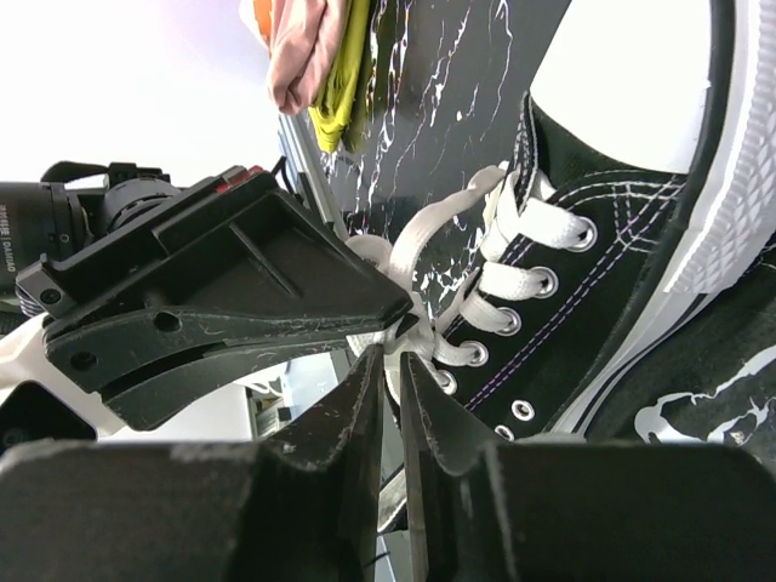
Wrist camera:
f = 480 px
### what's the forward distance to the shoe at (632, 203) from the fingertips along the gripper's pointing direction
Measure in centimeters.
About 1.0 centimeters.

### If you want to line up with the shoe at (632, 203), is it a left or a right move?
Right.

